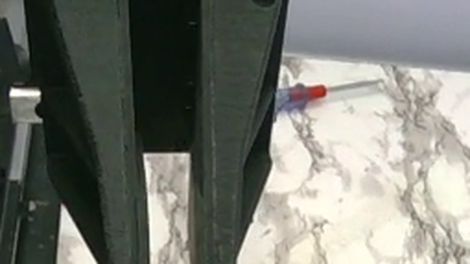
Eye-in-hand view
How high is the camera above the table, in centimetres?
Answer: It's 41.6 centimeters up.
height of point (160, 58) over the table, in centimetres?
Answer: Its height is 30.6 centimeters.
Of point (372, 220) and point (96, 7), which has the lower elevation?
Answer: Point (372, 220) is lower.
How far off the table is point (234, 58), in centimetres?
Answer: It's 32.9 centimeters up.
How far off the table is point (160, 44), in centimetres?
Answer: It's 31.0 centimeters up.
